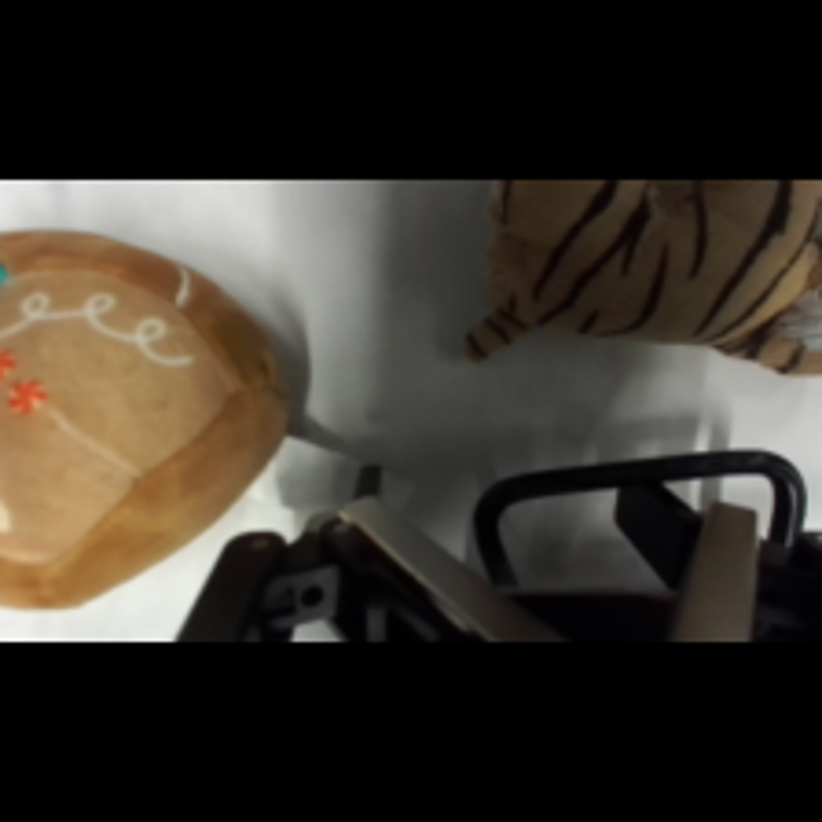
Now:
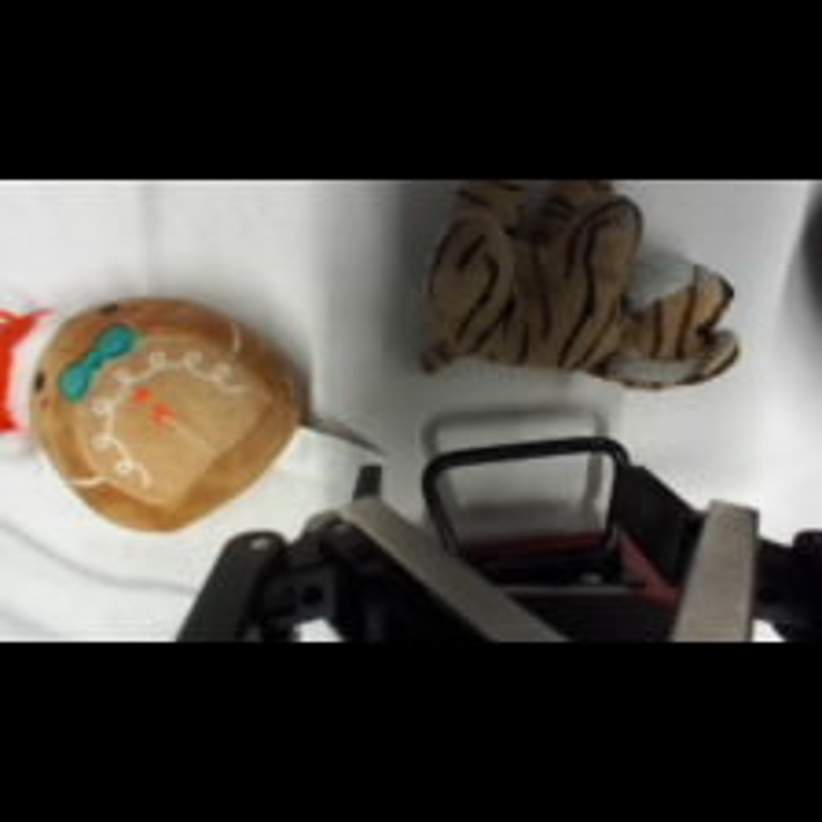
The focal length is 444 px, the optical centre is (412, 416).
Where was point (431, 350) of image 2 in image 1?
[482, 325]
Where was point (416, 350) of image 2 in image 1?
[460, 329]
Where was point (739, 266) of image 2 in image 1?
out of view
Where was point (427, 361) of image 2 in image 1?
[476, 342]
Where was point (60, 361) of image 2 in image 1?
out of view
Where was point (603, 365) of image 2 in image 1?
[764, 331]
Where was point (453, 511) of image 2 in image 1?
[512, 565]
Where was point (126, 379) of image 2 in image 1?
out of view
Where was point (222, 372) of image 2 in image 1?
[150, 330]
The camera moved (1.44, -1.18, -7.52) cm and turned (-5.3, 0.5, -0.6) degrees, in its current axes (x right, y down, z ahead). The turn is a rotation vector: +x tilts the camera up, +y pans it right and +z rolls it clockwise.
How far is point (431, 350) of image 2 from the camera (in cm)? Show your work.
In image 1: (482, 325)
Lens distortion: small
With the camera's turn undone = (482, 325) rotated by (5.3, -0.5, 0.6) degrees = (481, 282)
Shift in y = 282 − 350 = -68 px
Pixels from centre = 282 − 416 = -134 px
Depth = (focal length × move down − pixels from centre × move ahead) / shift = (444 × (-1.18) − (-134) × (-7.52)) / (-68) = (-523.92 − 1007.68) / (-68) = -1531.6 / (-68) = 22.5 cm
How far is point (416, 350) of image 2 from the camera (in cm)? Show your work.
In image 1: (460, 329)
Lens distortion: small
With the camera's turn undone = (460, 329) rotated by (5.3, -0.5, 0.6) degrees = (458, 286)
Shift in y = 286 − 350 = -64 px
Pixels from centre = 286 − 416 = -130 px
Depth = (focal length × move down − pixels from centre × move ahead) / shift = (444 × (-1.18) − (-130) × (-7.52)) / (-64) = (-523.92 − 977.6) / (-64) = -1501.52 / (-64) = 23.5 cm
